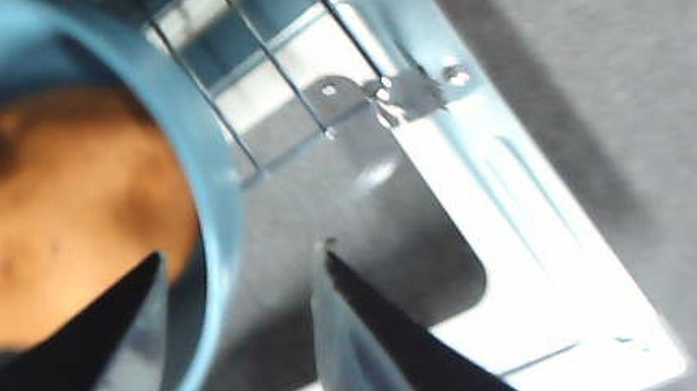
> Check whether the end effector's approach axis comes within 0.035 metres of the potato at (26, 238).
no
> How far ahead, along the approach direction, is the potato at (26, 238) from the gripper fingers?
around 0.028 metres
